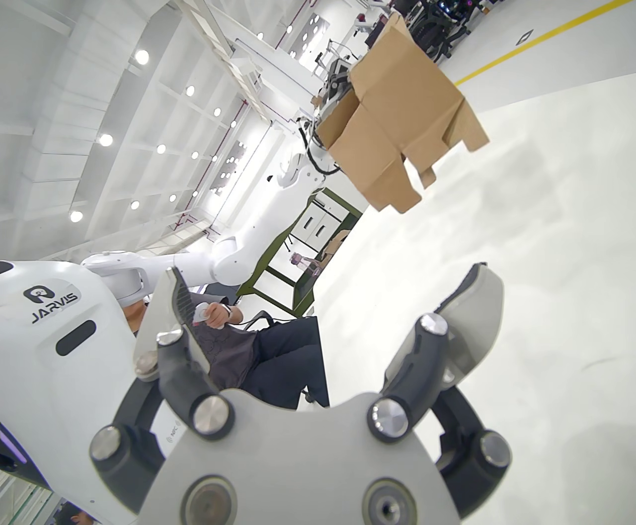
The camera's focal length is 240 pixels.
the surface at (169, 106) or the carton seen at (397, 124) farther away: The surface at (169, 106)
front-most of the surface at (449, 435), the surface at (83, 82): The surface at (449, 435)
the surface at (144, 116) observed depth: 14 feet
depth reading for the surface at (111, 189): 14 feet
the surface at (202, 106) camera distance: 18 feet
